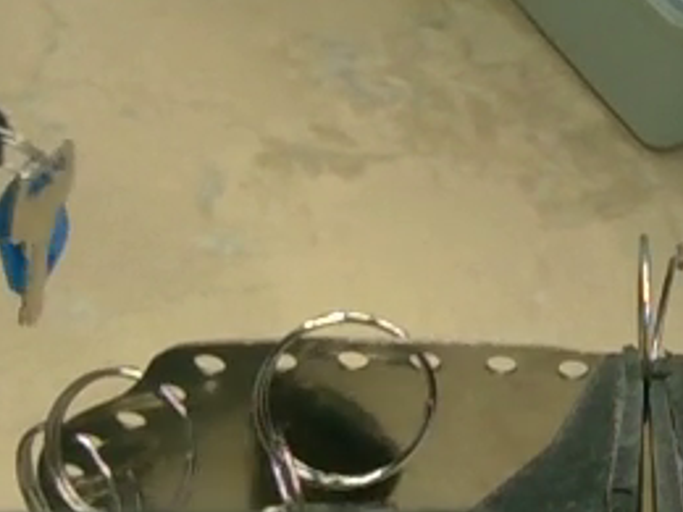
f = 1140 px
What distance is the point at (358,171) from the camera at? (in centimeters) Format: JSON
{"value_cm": 63.3}
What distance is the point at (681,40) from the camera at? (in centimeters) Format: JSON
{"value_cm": 56.5}
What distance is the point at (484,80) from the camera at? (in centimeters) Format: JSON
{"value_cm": 68.8}
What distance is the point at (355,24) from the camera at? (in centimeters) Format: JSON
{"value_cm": 71.6}
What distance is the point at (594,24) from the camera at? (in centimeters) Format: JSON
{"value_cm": 63.9}
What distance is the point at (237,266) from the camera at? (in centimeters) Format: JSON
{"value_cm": 59.0}
